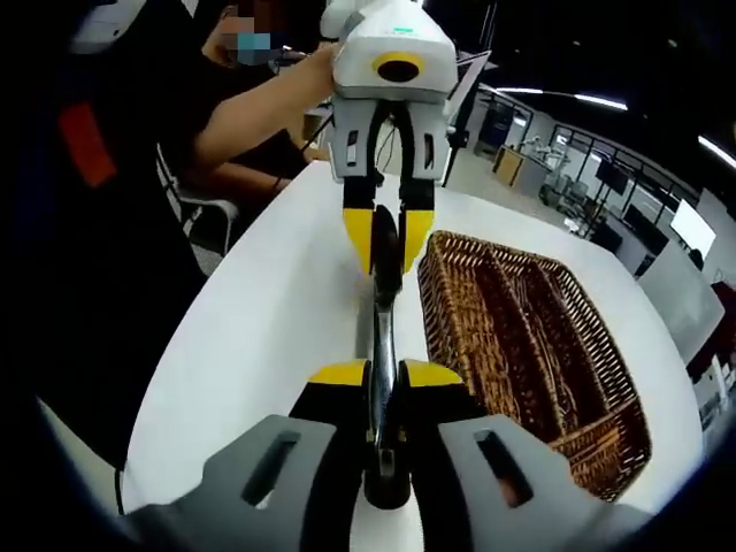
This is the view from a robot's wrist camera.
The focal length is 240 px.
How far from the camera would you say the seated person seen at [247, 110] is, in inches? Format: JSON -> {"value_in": 8.8}
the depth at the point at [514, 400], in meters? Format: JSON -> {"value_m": 0.168}
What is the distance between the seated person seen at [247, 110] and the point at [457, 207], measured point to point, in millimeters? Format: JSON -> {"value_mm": 445}
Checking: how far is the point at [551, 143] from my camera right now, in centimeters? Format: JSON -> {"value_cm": 421.4}
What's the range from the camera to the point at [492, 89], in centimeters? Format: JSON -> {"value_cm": 448.3}
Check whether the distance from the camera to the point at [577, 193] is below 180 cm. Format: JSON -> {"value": false}
